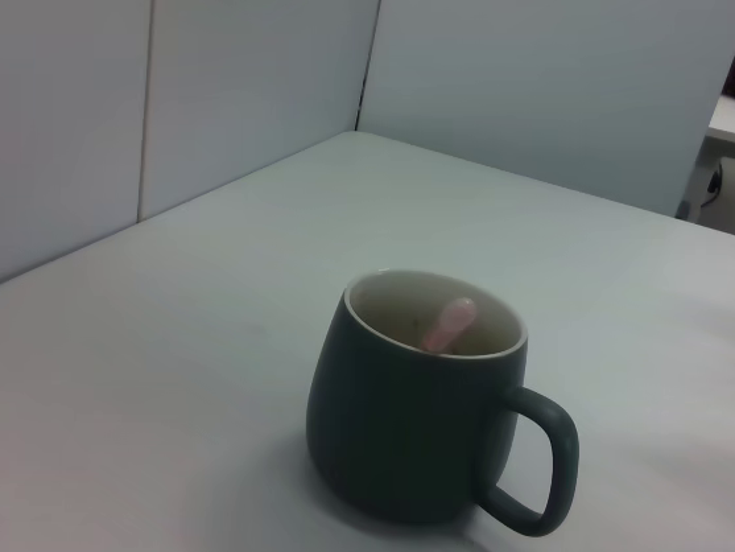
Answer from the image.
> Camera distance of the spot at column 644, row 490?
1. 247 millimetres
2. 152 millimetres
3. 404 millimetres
3
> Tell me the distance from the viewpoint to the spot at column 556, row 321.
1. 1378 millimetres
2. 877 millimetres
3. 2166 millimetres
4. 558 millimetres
4
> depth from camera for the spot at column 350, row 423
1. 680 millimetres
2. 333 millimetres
2
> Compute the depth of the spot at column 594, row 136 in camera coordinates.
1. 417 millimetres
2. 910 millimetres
2
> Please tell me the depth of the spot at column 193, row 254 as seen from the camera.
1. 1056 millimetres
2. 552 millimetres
2
